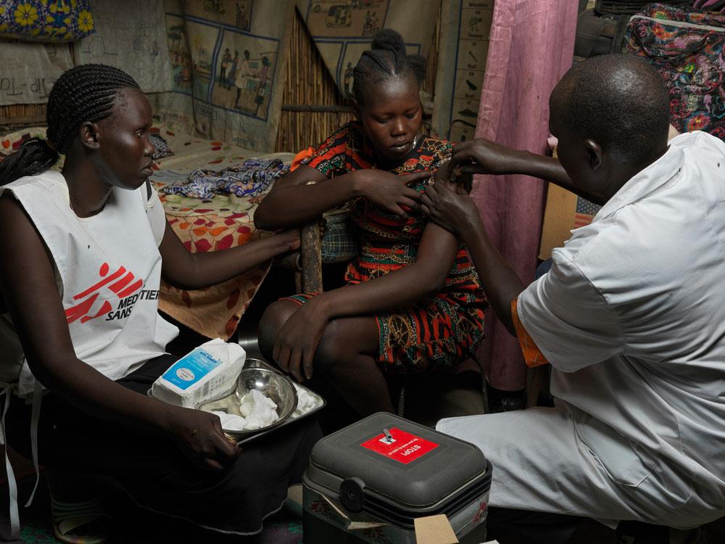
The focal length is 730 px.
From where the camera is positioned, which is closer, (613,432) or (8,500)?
(613,432)

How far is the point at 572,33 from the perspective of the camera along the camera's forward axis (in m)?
2.58

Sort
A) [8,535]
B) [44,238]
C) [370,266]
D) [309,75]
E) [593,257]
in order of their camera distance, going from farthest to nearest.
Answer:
1. [309,75]
2. [370,266]
3. [8,535]
4. [44,238]
5. [593,257]

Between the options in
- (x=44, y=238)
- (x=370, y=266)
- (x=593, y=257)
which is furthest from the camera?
(x=370, y=266)

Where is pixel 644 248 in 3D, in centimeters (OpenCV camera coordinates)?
(50, -4, 131)

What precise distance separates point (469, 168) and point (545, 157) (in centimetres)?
23

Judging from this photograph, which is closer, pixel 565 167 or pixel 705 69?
pixel 565 167

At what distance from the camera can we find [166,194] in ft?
11.2

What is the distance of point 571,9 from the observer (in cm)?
253

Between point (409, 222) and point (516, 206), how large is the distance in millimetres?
505

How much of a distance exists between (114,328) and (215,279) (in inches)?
16.5

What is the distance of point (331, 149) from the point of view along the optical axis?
2.40 meters

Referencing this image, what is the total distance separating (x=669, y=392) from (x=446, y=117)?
229 centimetres

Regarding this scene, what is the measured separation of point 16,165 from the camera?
1799 millimetres

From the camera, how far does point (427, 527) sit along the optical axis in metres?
1.23

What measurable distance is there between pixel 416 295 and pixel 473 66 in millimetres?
1645

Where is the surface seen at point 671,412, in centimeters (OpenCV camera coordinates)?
(60, 27, 143)

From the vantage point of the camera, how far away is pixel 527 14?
96.0 inches

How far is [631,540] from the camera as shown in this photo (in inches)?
64.0

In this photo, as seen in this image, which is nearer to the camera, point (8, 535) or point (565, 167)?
point (565, 167)

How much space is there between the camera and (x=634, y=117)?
1365mm

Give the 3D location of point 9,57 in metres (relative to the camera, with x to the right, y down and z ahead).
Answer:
(-1.90, -1.15, 3.95)

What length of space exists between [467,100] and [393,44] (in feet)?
4.30
